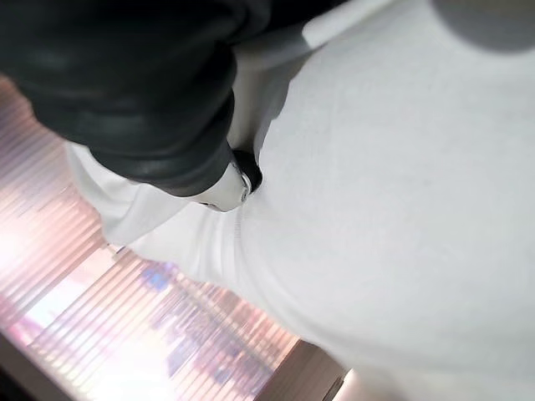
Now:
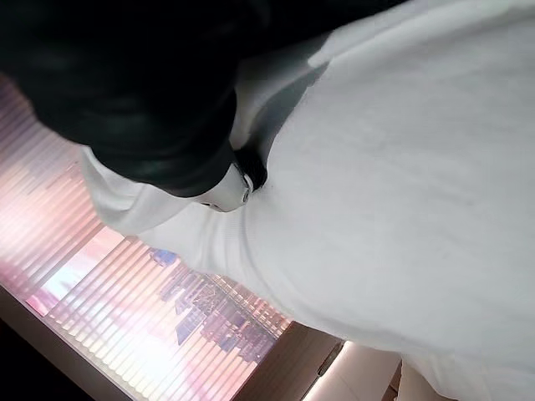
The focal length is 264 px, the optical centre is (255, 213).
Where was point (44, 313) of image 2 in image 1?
[27, 343]
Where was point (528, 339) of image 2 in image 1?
out of view
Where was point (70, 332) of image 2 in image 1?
[53, 363]
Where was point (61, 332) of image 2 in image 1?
[43, 363]
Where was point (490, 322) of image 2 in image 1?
out of view
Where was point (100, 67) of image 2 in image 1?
on the gripper
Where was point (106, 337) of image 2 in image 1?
[92, 369]
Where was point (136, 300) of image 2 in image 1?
[125, 329]
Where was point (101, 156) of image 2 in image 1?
on the gripper
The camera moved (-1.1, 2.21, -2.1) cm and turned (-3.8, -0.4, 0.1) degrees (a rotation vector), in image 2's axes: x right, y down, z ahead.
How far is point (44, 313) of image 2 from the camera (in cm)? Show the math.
Match in image 1: (27, 343)
Lens distortion: small
Corrected for the turn = (27, 343) rotated by (3.8, 0.4, -0.1) degrees = (37, 322)
Disparity in y = 322 - 313 = 9 px, too small to triangulate
Estimated depth ≈ 90.6 cm
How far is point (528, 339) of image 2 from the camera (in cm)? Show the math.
Match in image 1: out of view, so can't triangulate
Estimated depth ≈ 9.5 cm
